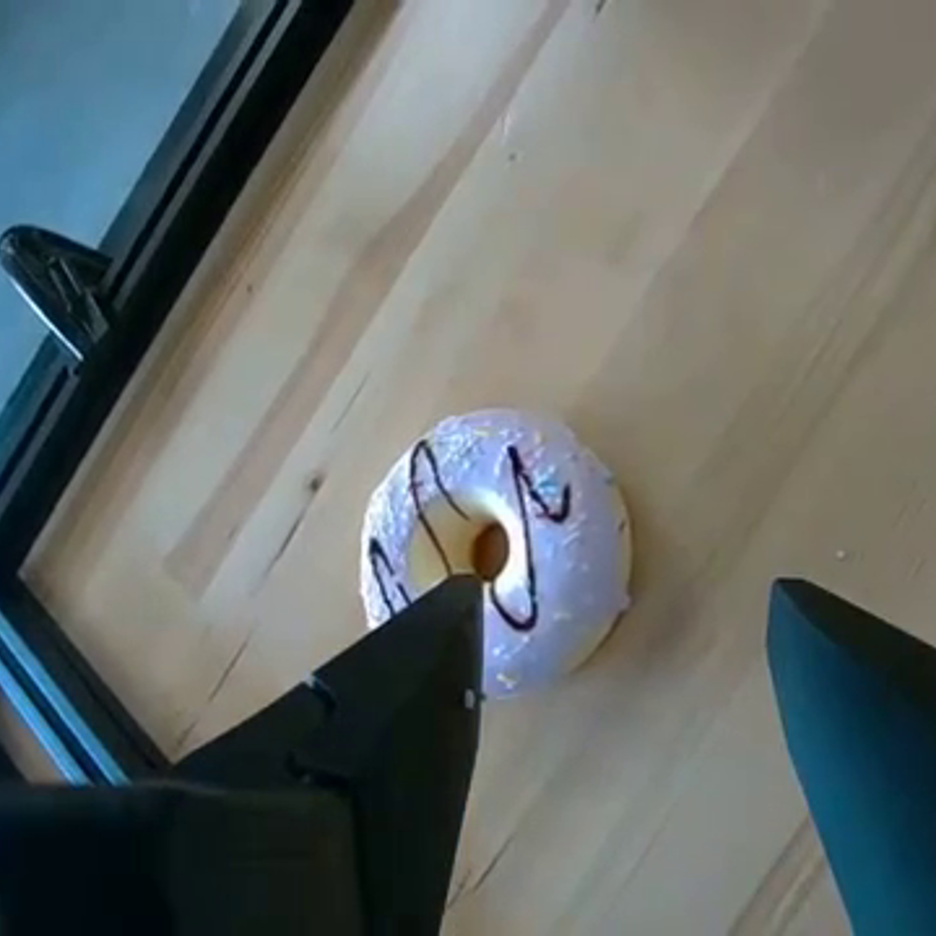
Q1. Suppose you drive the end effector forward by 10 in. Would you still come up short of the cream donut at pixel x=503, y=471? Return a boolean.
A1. False

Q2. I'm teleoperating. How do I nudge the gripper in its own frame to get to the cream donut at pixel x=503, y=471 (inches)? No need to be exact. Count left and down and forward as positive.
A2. [1, 1, 5]

